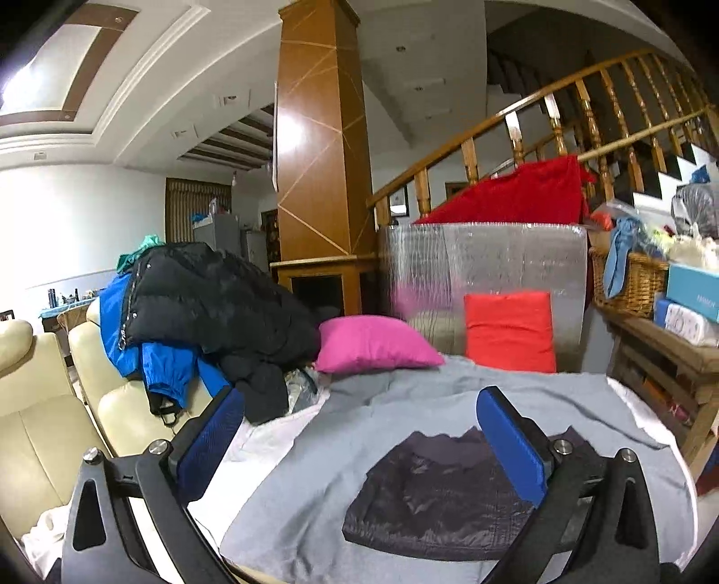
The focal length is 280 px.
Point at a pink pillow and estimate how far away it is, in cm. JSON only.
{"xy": [360, 343], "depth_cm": 81.4}
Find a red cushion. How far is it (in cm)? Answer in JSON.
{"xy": [510, 335], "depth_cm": 98.0}
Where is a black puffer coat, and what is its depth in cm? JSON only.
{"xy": [191, 294], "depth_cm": 61.2}
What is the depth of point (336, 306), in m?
1.204
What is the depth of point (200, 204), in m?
3.725
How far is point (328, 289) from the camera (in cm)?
120.1
